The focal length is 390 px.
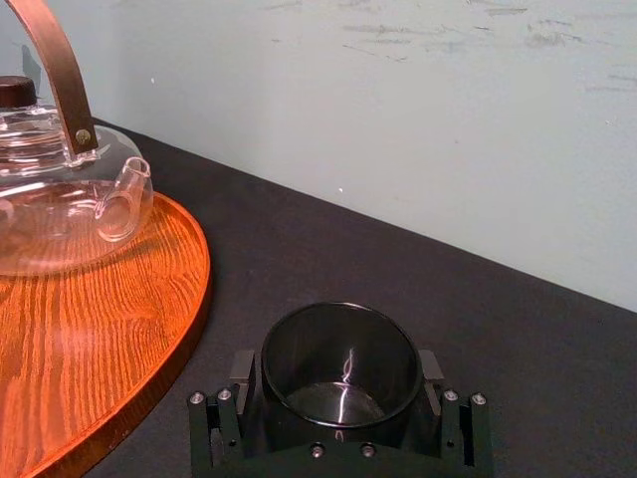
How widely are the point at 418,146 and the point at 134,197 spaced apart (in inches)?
8.98

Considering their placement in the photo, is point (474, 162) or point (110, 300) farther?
point (474, 162)

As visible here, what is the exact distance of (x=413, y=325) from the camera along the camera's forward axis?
25.8 centimetres

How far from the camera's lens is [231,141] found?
0.464 metres

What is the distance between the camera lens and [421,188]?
13.85 inches

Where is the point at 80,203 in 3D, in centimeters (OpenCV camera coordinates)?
(-15.7, -2.7, 25.4)

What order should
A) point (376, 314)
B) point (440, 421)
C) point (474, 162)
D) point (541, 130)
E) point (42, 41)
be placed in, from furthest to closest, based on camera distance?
point (474, 162)
point (541, 130)
point (42, 41)
point (376, 314)
point (440, 421)

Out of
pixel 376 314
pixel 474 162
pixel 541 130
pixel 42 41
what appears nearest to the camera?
pixel 376 314

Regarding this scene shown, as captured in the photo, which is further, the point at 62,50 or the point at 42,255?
the point at 42,255

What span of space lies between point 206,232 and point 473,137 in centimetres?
23.5

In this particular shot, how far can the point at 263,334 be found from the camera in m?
0.246

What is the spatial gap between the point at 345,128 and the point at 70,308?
0.875ft

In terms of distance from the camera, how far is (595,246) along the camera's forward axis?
0.957 ft

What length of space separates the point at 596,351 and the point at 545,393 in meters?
0.059

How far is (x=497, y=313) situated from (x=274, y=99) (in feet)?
0.958

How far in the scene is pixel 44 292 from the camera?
260 millimetres

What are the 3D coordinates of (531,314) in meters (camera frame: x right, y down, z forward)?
(0.148, 0.048, 0.273)

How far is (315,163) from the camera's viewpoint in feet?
1.336

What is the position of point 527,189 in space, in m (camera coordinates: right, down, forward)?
(0.160, -0.043, 0.302)

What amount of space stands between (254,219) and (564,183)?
254 mm

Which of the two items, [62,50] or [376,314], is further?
[62,50]

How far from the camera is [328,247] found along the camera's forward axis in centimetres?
33.0

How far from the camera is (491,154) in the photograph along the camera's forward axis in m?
0.306
